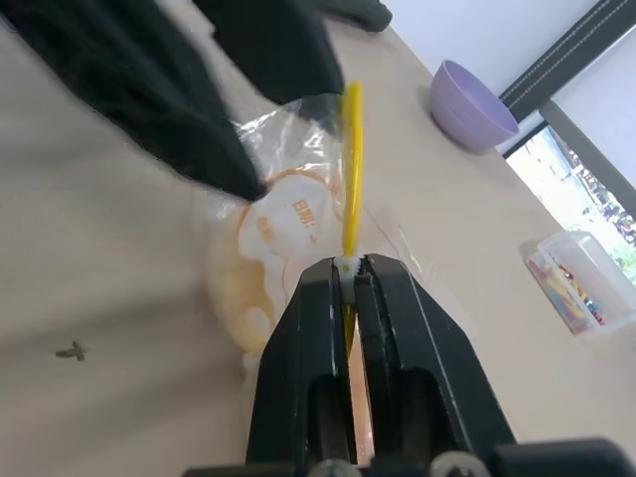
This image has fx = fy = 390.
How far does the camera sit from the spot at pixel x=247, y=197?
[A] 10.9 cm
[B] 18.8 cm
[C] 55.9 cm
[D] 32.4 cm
[A]

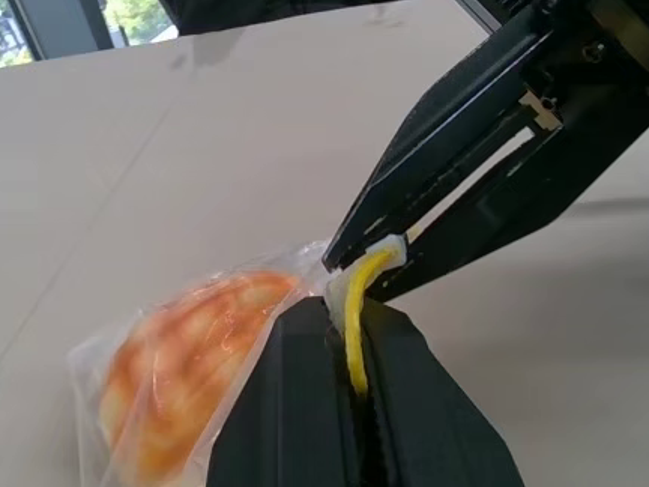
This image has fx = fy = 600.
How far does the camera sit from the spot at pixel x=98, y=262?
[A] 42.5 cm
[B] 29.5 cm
[B]

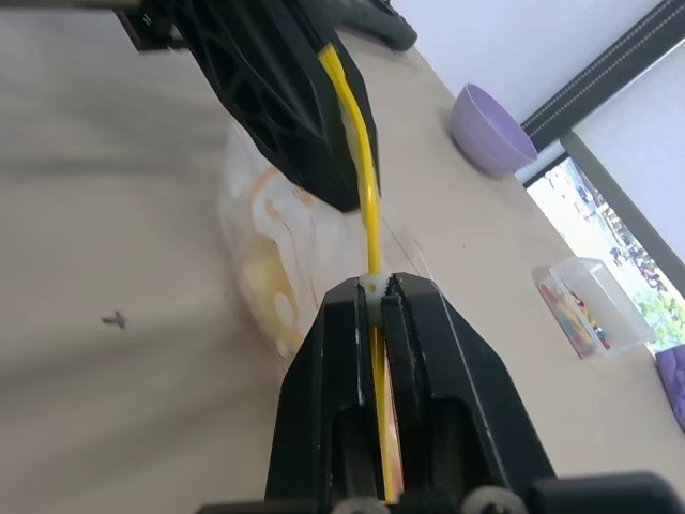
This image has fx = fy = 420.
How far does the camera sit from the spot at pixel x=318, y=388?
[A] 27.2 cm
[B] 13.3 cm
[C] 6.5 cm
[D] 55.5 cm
[C]

